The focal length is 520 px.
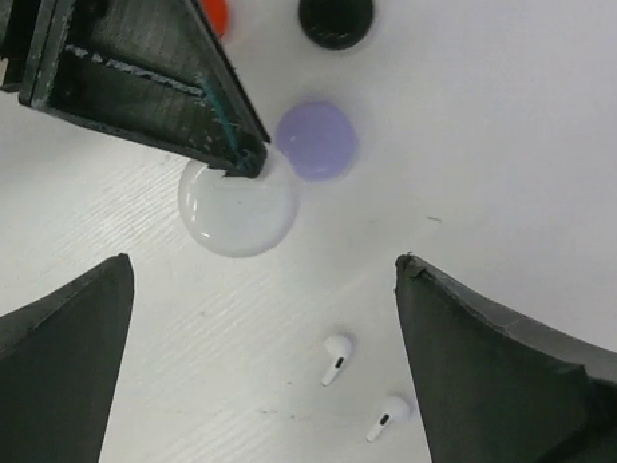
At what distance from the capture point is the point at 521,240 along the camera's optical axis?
33.1 centimetres

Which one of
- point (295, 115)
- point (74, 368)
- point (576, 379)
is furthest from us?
point (295, 115)

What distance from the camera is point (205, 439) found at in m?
0.332

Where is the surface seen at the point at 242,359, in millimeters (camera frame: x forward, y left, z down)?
(333, 42, 81)

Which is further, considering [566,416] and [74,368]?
[74,368]

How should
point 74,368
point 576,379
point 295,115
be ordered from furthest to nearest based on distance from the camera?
point 295,115 > point 74,368 > point 576,379

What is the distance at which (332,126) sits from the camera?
31.8 centimetres

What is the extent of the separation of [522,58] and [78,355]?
0.324 metres

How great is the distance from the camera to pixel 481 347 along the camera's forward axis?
0.094 metres

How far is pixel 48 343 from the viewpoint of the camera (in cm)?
8.9

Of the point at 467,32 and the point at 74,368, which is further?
the point at 467,32

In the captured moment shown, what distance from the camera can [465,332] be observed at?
0.102 meters

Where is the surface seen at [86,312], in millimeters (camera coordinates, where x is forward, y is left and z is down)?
(108, 47, 17)

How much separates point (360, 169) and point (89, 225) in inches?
7.20

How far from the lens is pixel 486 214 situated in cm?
33.2

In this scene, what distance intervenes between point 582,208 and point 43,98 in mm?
306

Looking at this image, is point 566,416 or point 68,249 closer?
point 566,416

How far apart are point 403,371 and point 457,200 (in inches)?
4.38

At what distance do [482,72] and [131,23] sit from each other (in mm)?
239

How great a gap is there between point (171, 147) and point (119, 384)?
212 millimetres

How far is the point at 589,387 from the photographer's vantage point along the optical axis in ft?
0.210

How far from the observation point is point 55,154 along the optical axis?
34.0cm

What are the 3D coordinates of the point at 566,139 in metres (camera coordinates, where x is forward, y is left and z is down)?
(0.333, -0.160, -0.057)
